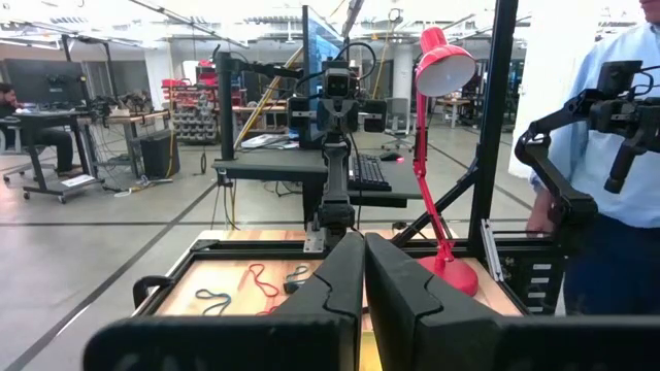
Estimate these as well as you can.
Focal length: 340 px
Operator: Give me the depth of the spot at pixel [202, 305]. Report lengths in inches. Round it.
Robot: 27
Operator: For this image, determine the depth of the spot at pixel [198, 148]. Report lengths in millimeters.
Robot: 5310
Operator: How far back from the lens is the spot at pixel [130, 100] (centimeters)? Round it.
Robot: 453
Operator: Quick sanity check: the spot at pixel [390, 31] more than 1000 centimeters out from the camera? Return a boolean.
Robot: false
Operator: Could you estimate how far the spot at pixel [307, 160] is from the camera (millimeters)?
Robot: 1282
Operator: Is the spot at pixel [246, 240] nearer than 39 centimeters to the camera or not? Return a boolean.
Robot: false
